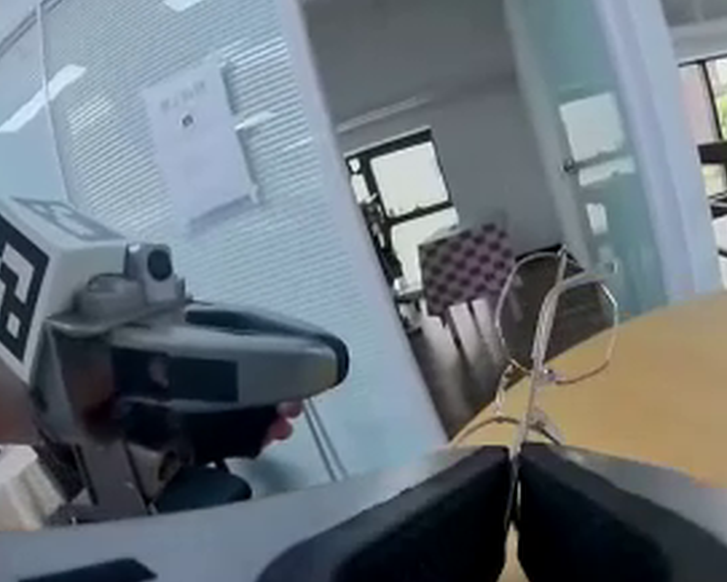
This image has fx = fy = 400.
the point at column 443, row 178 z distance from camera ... 112.1 inches.
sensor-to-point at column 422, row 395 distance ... 42.2 inches.
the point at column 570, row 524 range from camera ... 3.0 inches.
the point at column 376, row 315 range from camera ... 40.4 inches.
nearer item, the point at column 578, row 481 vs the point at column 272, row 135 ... The point at column 578, row 481.
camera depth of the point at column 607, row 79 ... 31.1 inches.
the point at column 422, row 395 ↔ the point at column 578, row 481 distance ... 40.4 inches.
